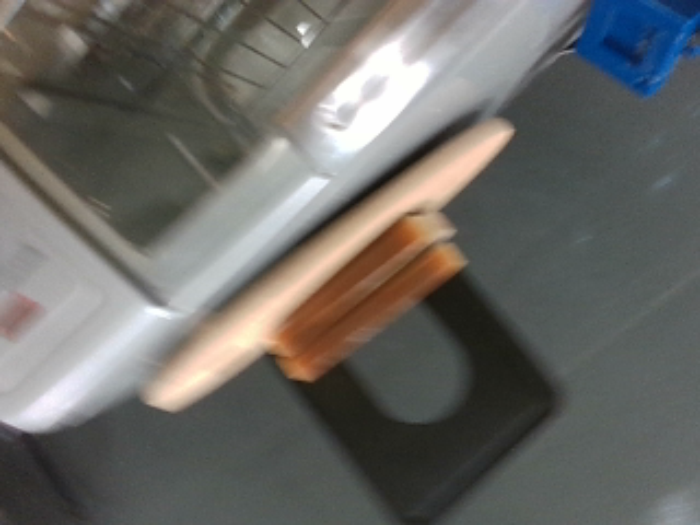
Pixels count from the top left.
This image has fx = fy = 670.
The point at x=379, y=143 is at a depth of 9 in.
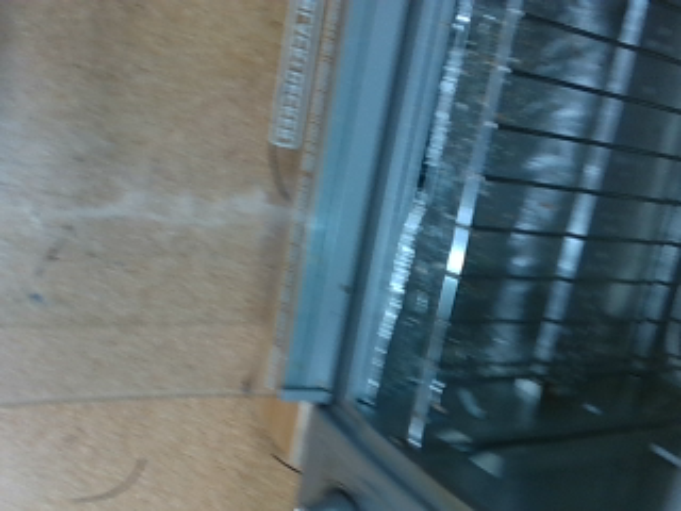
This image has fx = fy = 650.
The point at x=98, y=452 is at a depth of 13 in.
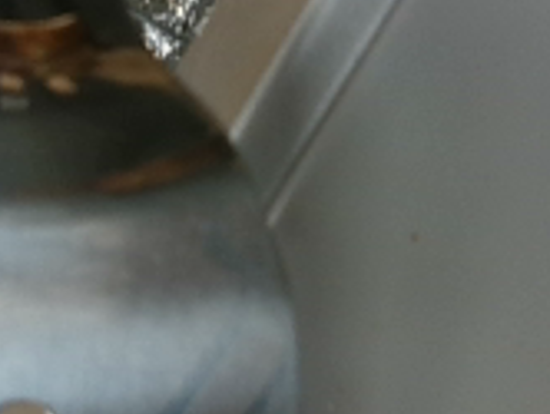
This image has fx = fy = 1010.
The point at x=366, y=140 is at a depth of 5 in.
